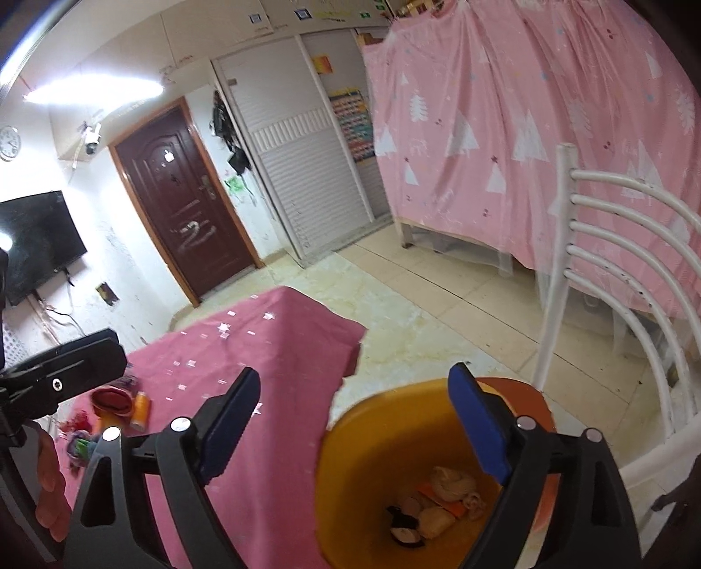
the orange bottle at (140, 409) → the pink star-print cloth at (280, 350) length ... 0.198 metres.
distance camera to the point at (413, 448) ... 0.337 metres.
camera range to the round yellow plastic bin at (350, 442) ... 0.295 metres.
